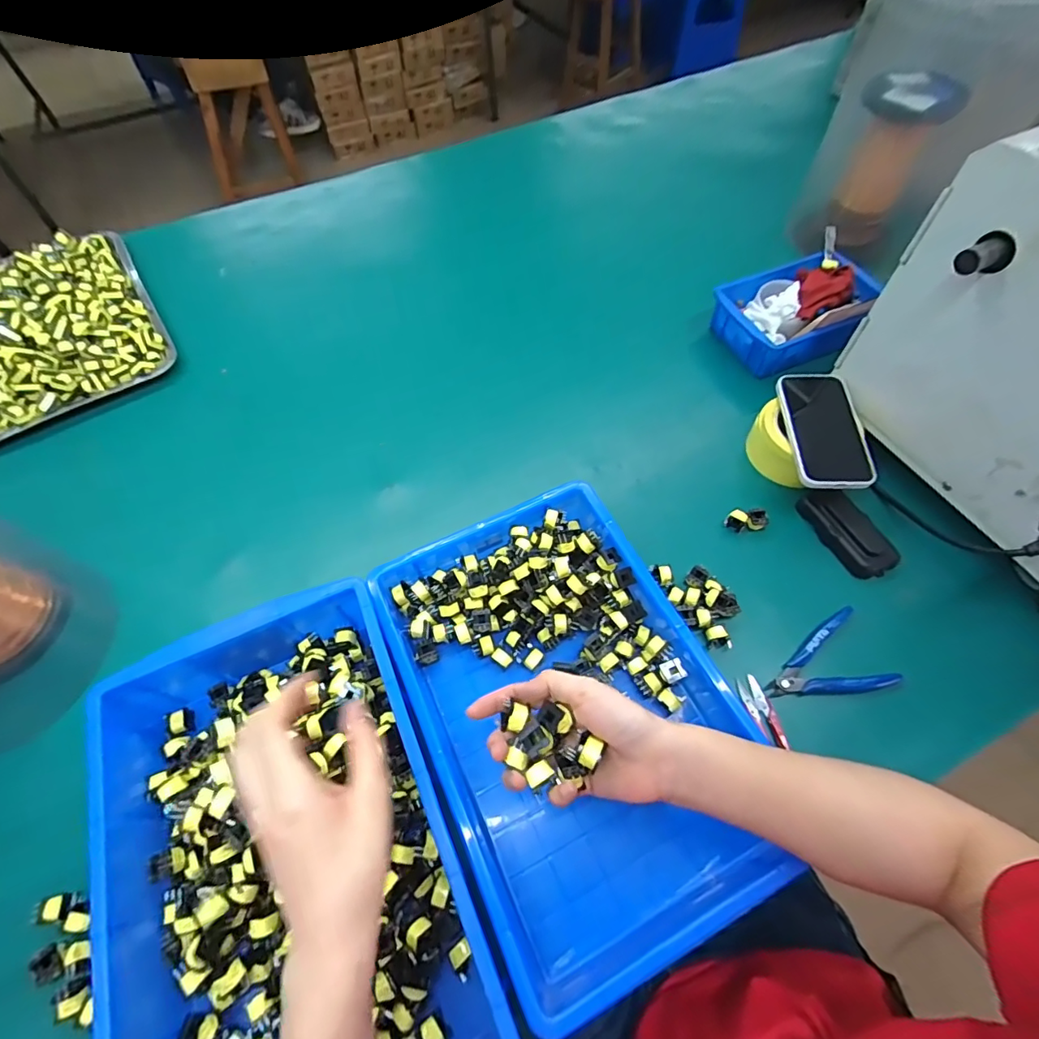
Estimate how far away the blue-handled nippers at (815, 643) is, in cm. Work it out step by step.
Edges: (768, 682), (901, 681)
Real span: about 12.7 cm
Span in the image = sqrt((901 - 768)^2 + (682 - 681)^2) = 133 px
Focal length: about 500 px
Depth = focal length * real span / span in the image = 500 * 12.7 / 133 = 47.7 cm
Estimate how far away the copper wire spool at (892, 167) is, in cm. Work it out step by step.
Edges: (951, 77), (838, 246)
Real span: about 26.9 cm
Span in the image = sqrt((951 - 838)^2 + (246 - 77)^2) = 203 px
Depth = focal length * real span / span in the image = 500 * 26.9 / 203 = 66.3 cm
